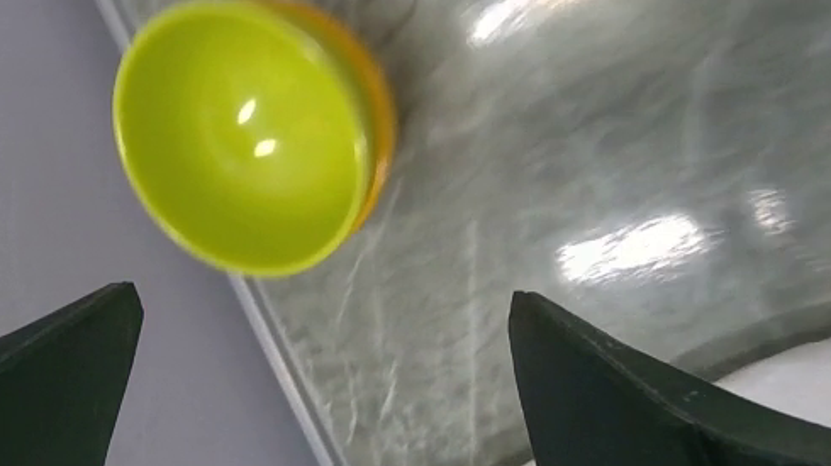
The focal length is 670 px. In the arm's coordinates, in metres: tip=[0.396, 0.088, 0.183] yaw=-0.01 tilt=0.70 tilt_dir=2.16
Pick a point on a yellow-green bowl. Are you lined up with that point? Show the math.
Yellow-green bowl: pixel (239, 119)
Spot straight below the gripper: (503, 156)
Gap right in the image ≈ -0.112 m
Gap up in the image ≈ 0.013 m
Image right, in the arm's axes = (cos(yaw), sin(yaw)) = (cos(-0.01), sin(-0.01)) = (1.000, -0.010)
Image up, in the arm's axes = (-sin(yaw), cos(yaw)) = (0.010, 1.000)
Move = gap right × image right + gap up × image up = -0.112 × (1.000, -0.010) + 0.013 × (0.010, 1.000) = (-0.112, 0.014) m
Goal = tip + move = (0.396, 0.088) + (-0.112, 0.014) = (0.284, 0.102) m
Distance to move = √((-0.112)² + 0.014²) = 0.113 m
Lined up (within 0.02 m)? 0.113 ≥ 0.02, so no
